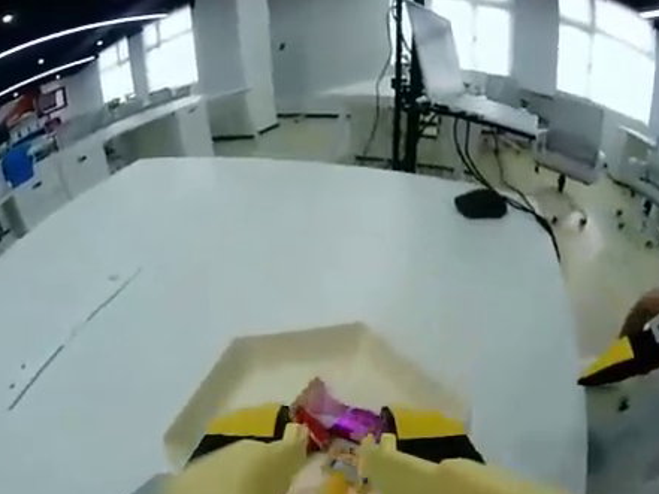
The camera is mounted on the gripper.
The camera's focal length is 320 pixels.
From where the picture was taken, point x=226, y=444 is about 7.2 cm away.
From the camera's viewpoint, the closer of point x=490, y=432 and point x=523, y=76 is point x=490, y=432.
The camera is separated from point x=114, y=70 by 451.8 cm.
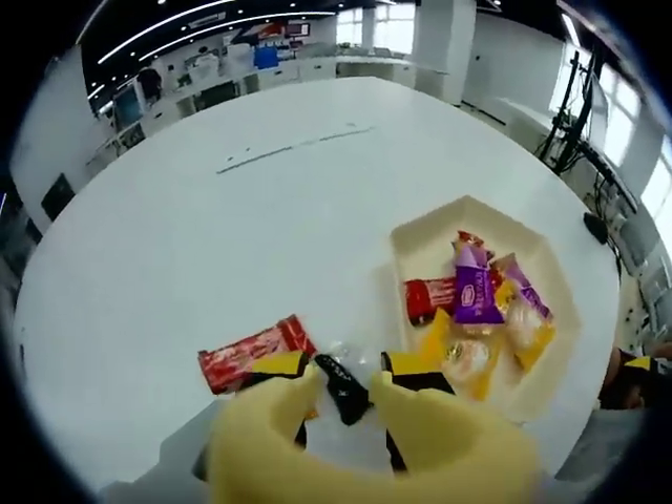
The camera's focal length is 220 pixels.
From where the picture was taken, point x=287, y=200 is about 23.8 cm away.
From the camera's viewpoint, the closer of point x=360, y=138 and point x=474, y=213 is point x=474, y=213.
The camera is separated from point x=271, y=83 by 150.1 cm.
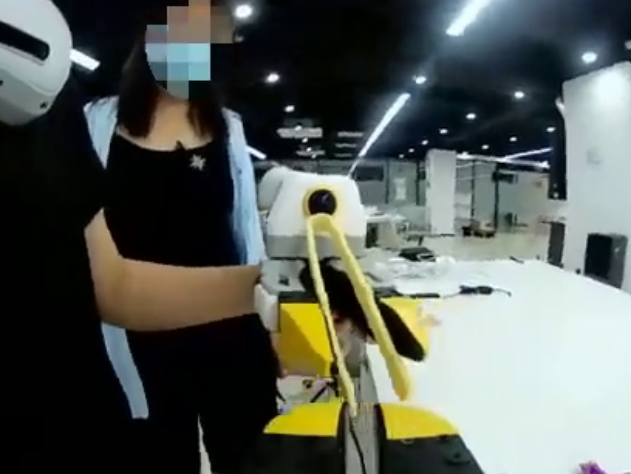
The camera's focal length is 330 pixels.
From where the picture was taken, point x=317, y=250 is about 23.8 cm away.
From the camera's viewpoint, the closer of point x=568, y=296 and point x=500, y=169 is point x=568, y=296.
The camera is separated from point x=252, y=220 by 71.5 cm.
